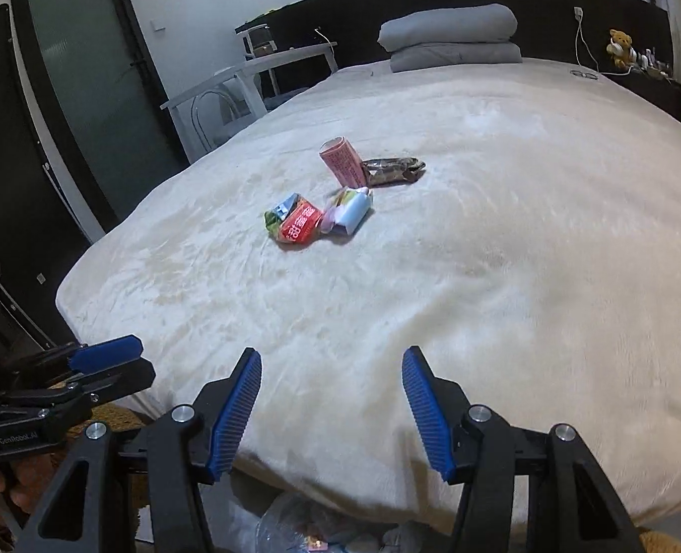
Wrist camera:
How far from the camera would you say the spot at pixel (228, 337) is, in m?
0.243 meters

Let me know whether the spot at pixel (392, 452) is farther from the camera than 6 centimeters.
yep

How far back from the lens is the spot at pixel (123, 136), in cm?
114.9 centimeters

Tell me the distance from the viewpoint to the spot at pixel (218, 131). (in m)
1.514 meters

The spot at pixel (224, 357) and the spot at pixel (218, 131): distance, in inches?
65.6 inches

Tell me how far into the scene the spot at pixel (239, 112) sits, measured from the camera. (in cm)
166.9 centimeters

